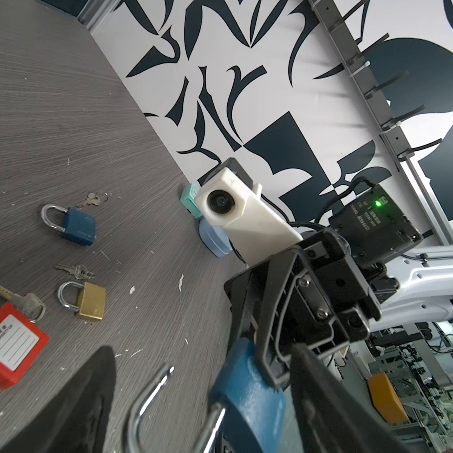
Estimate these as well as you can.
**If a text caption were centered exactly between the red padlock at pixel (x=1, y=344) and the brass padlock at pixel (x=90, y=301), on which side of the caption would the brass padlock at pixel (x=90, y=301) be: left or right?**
right

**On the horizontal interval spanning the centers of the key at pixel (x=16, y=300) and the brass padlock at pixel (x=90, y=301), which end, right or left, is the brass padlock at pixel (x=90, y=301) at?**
right

